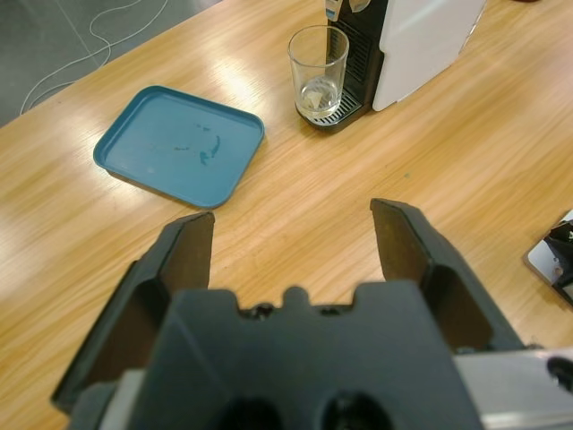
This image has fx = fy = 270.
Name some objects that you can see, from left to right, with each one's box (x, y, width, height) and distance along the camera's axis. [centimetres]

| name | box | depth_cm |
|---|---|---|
| blue plastic tray | [93, 86, 171, 122] | 41.0 |
| clear drinking glass | [288, 25, 61, 94] | 35.0 |
| black coffee machine | [305, 0, 180, 132] | 31.0 |
| black and white object | [527, 211, 46, 94] | 30.7 |

